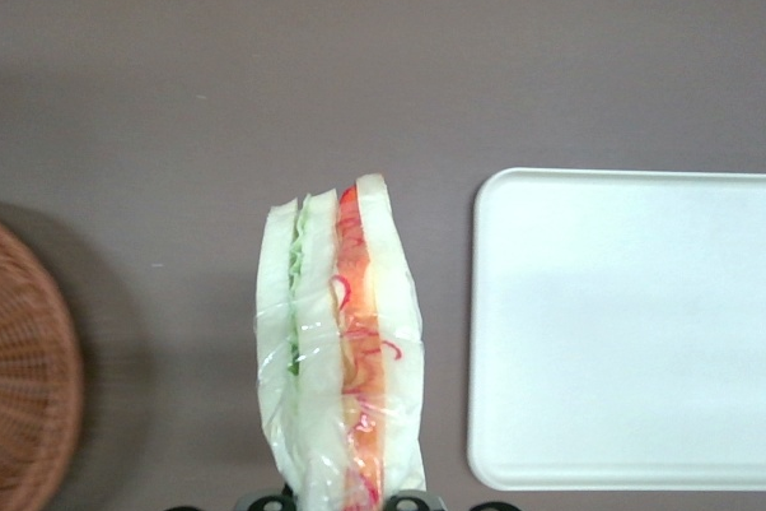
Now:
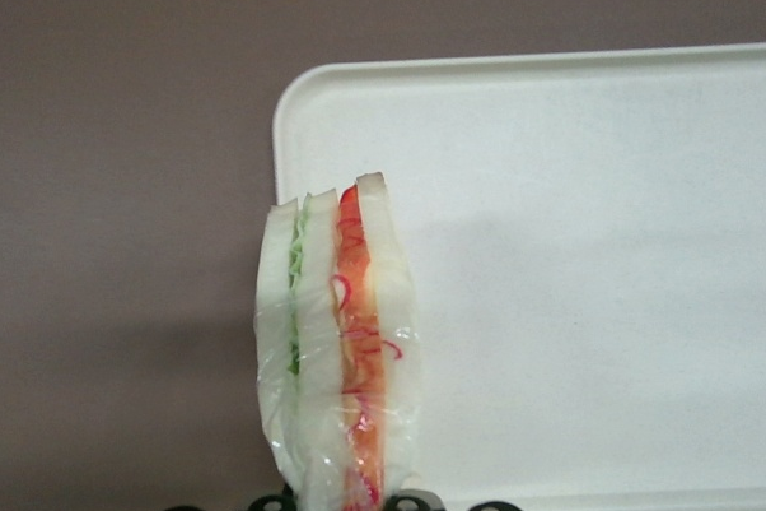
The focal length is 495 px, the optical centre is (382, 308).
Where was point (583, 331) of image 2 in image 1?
[663, 350]
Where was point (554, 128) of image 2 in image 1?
[653, 214]
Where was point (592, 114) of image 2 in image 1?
[678, 206]
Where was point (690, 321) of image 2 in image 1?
[734, 347]
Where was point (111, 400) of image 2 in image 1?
hidden
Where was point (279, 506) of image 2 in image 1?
on the gripper
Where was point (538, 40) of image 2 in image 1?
[646, 156]
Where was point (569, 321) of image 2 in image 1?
[655, 343]
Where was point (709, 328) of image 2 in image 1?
[746, 352]
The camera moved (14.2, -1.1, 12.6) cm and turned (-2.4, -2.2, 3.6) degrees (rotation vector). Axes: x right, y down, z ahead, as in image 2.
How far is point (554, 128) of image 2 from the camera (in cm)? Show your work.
Match in image 1: (653, 214)
Lens distortion: small
Without the rotation = (653, 214) rotated by (2.4, 2.2, -3.6) degrees = (674, 172)
Parallax in x = 674 - 554 = 120 px
Pixels from centre = 674 - 382 = 292 px
Depth = (focal length * move right - pixels from centre * move ahead) / parallax = (495 * 14.2 - 292 * 12.6) / 120 = (7029 - 3679.2) / 120 = 3349.8 / 120 = 27.9 cm
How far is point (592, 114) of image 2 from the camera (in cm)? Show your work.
Match in image 1: (678, 206)
Lens distortion: small
Without the rotation = (678, 206) rotated by (2.4, 2.2, -3.6) degrees = (700, 162)
Parallax in x = 700 - 592 = 108 px
Pixels from centre = 700 - 382 = 318 px
Depth = (focal length * move right - pixels from centre * move ahead) / parallax = (495 * 14.2 - 318 * 12.6) / 108 = (7029 - 4006.8) / 108 = 3022.2 / 108 = 28.0 cm
